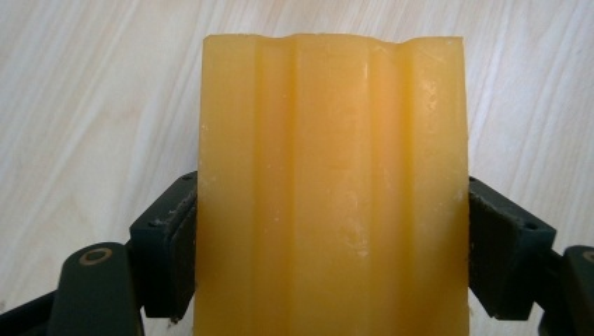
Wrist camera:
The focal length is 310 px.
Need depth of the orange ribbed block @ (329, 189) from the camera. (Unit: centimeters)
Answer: The camera is 7.2 cm from the orange ribbed block @ (329, 189).
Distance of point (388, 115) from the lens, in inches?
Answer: About 2.9 in from the camera.
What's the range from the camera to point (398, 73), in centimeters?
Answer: 7.5 cm from the camera.
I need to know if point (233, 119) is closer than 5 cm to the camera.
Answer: No
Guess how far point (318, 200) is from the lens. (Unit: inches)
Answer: About 2.8 in from the camera.
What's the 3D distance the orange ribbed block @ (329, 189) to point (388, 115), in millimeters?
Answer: That's roughly 23 mm.
